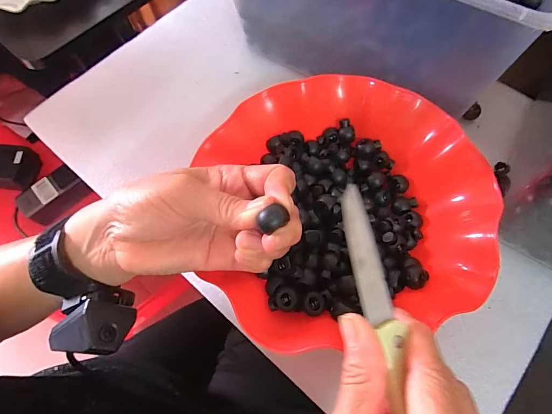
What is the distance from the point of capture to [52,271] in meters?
0.226

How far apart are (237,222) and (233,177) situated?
42mm

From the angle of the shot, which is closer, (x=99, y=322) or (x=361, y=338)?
(x=361, y=338)

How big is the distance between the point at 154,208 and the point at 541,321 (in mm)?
303

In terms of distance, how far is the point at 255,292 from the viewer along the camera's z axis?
0.252m

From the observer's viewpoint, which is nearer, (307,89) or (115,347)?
(115,347)

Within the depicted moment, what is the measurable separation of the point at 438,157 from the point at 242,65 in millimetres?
244

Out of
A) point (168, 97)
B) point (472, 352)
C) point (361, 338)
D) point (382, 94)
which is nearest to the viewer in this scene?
point (361, 338)

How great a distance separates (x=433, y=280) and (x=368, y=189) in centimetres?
9.2

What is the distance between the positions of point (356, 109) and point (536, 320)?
0.746 feet

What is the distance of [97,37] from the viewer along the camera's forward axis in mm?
482

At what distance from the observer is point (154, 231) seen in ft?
0.664

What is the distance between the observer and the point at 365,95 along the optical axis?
30.7 centimetres

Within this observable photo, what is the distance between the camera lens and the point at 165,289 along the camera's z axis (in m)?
0.952

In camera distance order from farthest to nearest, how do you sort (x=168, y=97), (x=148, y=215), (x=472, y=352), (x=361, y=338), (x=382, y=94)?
(x=168, y=97) > (x=382, y=94) > (x=472, y=352) > (x=148, y=215) > (x=361, y=338)

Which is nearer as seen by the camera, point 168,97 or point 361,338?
point 361,338

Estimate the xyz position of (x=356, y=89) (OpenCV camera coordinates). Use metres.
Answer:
(0.072, -0.105, 0.307)

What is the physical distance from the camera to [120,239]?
210 mm

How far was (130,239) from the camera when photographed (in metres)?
0.210

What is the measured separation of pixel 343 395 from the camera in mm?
160

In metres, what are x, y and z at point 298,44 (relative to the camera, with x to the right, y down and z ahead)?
(0.024, -0.171, 0.360)

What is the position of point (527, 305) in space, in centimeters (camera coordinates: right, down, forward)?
(20.3, 7.9, 27.5)

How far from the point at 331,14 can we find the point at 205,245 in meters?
0.238
